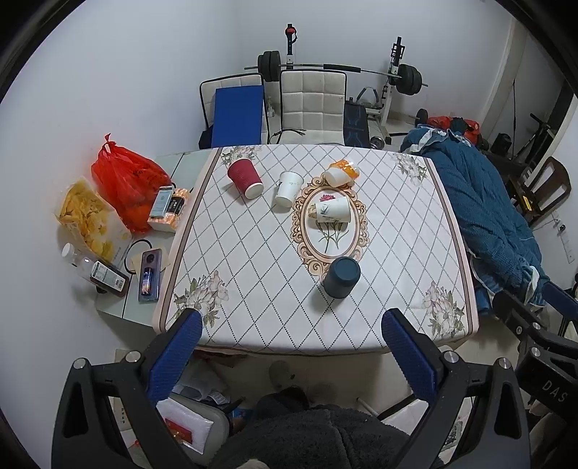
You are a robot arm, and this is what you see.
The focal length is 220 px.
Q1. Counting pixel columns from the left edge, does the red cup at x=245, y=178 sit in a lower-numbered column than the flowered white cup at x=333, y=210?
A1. yes

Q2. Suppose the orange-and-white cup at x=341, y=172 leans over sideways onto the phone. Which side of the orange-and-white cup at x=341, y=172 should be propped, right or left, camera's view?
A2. left

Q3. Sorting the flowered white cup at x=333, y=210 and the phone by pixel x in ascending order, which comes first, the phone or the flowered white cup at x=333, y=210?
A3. the phone

